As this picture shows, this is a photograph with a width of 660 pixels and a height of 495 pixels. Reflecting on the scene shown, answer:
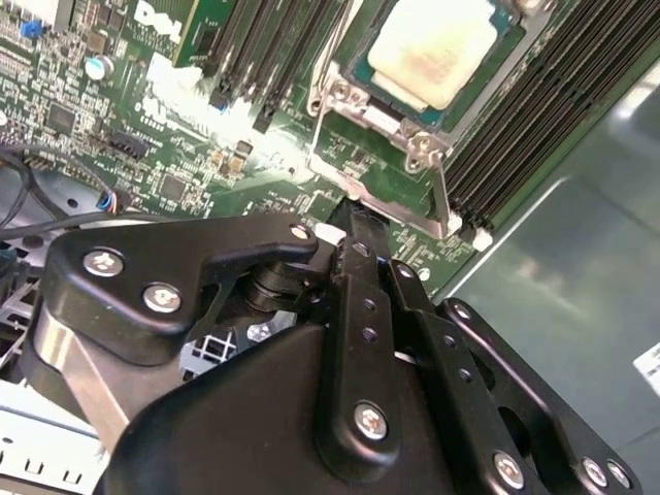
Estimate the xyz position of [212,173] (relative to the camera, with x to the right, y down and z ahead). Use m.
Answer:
(-0.058, -0.036, 0.208)

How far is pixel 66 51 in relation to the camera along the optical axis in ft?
0.577

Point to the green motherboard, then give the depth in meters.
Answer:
(156, 155), 0.202 meters

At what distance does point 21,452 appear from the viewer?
0.199 meters

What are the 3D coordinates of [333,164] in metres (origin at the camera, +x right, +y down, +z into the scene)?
(0.003, -0.041, 0.205)

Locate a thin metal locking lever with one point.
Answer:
[443,197]

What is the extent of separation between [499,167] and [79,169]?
21.1 cm

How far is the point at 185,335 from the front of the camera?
7.0cm

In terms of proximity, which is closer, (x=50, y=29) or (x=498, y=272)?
(x=50, y=29)

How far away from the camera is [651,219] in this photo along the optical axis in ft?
0.497

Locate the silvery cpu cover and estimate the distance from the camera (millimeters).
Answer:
[432, 46], 168 millimeters

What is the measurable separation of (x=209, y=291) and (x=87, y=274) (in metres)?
0.032

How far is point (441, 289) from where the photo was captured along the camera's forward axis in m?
0.249

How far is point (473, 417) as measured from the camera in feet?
0.239

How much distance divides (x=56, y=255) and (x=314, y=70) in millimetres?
143

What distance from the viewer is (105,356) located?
0.218 ft

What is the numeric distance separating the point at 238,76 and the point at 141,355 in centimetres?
14.3

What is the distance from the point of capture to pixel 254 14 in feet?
0.545

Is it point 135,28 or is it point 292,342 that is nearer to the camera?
point 292,342

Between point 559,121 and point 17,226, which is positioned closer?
point 559,121
